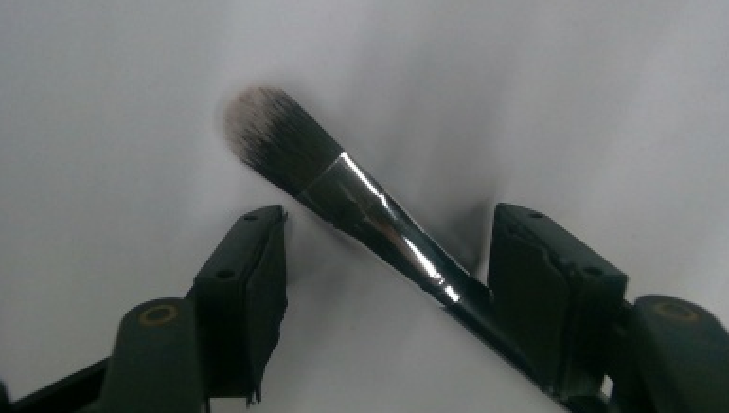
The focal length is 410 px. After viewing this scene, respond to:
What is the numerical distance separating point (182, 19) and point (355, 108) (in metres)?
0.041

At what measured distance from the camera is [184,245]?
10.0 cm

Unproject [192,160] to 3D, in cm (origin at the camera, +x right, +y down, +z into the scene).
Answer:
(-4.0, -1.1, 9.4)

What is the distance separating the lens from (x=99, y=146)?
90 mm

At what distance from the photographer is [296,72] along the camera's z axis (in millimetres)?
90

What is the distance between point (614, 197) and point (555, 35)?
45 millimetres

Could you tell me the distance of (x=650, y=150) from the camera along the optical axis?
0.106 meters

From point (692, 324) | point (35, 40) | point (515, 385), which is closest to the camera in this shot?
point (692, 324)

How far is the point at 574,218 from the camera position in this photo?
0.110 metres

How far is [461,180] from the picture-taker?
0.103 metres

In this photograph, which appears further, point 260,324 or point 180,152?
point 180,152

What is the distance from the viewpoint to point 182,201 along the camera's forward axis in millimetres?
97

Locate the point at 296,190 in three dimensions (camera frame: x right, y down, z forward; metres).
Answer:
(-0.016, -0.004, 0.094)

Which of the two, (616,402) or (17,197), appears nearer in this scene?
(616,402)

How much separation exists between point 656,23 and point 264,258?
10.1 cm

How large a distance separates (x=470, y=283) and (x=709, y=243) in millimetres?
76

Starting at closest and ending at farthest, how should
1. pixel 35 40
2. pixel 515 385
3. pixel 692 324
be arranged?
1. pixel 692 324
2. pixel 35 40
3. pixel 515 385

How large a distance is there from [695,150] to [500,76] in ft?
0.186

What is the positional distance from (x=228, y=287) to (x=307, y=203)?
36 millimetres

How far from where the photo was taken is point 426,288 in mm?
102

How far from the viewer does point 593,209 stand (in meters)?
0.110

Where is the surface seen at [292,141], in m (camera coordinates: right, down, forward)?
(-0.016, -0.014, 0.091)
